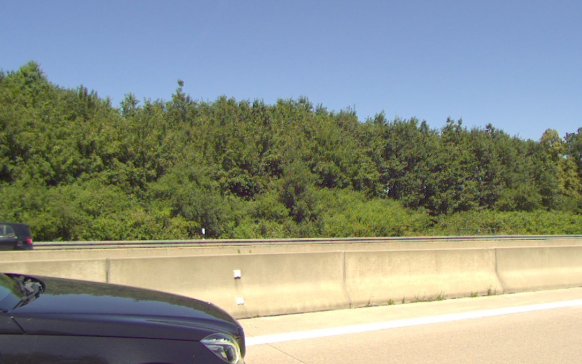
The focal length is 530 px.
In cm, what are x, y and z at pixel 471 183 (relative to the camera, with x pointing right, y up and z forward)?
(2369, -17, 6876)

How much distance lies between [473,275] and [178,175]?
27.0 m

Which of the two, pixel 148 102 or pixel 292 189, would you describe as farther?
pixel 148 102

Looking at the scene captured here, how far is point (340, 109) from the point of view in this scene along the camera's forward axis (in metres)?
62.7

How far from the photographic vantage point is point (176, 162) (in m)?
37.1

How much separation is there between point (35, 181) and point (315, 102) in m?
45.4

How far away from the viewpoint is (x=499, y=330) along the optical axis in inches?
254

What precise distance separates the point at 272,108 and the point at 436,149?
2489 centimetres

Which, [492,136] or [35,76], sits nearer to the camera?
[35,76]

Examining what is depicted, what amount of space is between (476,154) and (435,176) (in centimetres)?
1039

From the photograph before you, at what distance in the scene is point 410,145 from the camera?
6595 cm

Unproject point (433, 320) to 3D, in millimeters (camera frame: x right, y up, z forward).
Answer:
(1892, -1765, 6876)

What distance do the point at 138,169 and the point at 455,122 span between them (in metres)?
52.3

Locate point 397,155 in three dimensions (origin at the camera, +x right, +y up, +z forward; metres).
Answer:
(13.29, 3.18, 65.57)

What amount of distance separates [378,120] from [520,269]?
5927 centimetres

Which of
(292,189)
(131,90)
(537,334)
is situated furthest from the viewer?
(131,90)

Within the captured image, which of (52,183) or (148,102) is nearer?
(52,183)

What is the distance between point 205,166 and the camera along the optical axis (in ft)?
124

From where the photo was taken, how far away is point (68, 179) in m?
31.7

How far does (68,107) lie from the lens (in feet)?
139

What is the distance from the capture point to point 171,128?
44.1 meters

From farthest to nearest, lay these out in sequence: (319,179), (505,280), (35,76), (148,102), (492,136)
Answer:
(492,136) → (148,102) → (35,76) → (319,179) → (505,280)

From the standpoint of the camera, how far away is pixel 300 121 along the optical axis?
5325 centimetres
